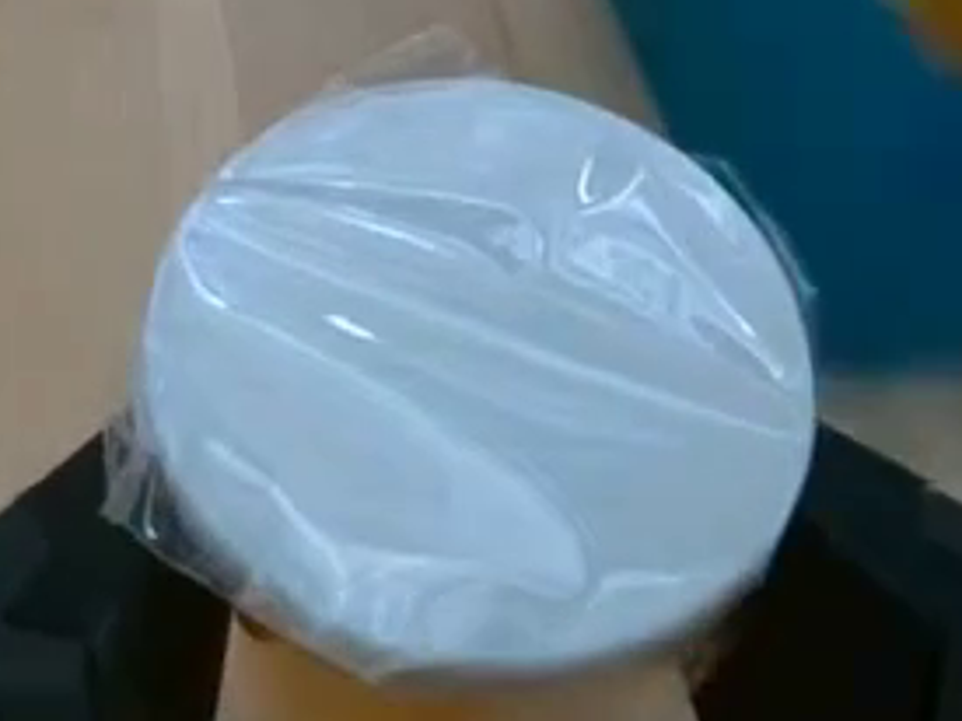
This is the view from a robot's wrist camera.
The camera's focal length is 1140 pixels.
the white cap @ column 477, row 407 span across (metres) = 0.04
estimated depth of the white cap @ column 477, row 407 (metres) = 0.07
